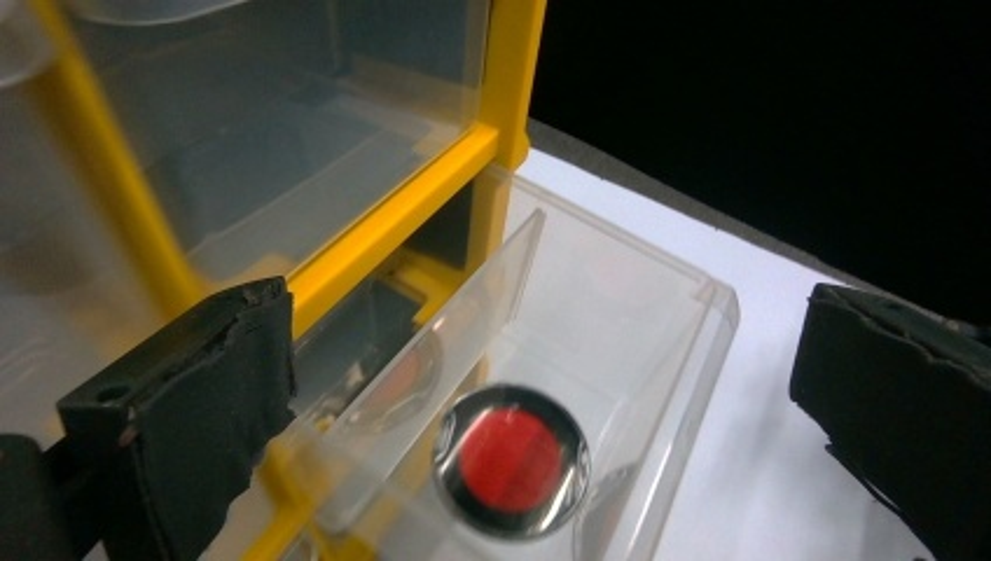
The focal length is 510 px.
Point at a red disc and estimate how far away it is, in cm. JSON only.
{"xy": [510, 449], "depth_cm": 19.8}
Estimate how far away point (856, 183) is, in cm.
129.8
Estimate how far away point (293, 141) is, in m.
0.115
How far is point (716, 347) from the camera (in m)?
0.159
